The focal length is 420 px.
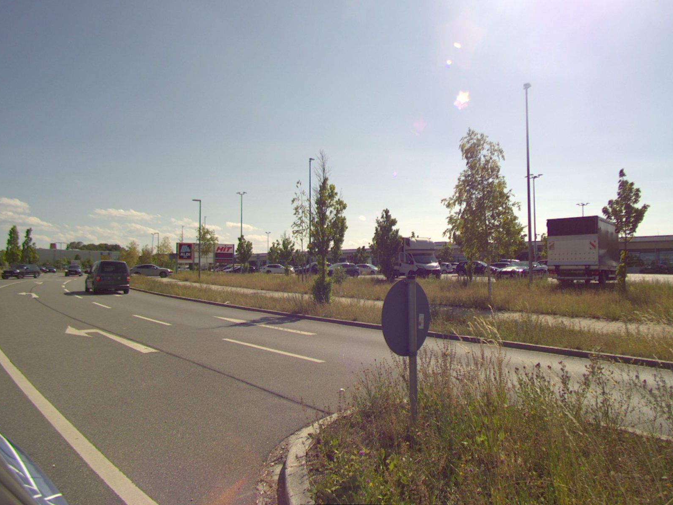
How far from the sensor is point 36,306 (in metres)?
16.0

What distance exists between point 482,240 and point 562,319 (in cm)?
488

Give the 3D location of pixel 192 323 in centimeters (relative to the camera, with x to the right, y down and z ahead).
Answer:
(-390, 186, 1155)

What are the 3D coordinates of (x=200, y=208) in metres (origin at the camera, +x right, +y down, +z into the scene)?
(-12.06, -3.83, 37.70)

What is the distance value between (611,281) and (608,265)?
103cm

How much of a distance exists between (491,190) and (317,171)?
7052 millimetres

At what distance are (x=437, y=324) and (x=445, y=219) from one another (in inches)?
289

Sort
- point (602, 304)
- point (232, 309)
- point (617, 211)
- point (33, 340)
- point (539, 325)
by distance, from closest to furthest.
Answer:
1. point (33, 340)
2. point (539, 325)
3. point (602, 304)
4. point (232, 309)
5. point (617, 211)

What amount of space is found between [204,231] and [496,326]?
37432 mm

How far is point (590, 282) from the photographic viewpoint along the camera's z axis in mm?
20436

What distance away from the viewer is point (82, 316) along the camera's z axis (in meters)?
13.1

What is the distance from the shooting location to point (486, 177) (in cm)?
1704

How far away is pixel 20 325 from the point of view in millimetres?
10944

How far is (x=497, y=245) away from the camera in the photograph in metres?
16.4

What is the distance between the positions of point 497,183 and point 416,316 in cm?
830

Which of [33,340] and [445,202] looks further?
[445,202]

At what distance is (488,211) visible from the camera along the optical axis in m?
16.3

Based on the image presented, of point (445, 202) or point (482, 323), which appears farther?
point (445, 202)

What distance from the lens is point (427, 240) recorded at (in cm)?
3045

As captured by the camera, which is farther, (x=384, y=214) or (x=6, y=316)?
(x=384, y=214)

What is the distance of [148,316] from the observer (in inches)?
513

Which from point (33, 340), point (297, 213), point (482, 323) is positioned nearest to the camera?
point (33, 340)

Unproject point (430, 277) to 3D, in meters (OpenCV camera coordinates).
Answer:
(5.73, 1.47, 25.17)
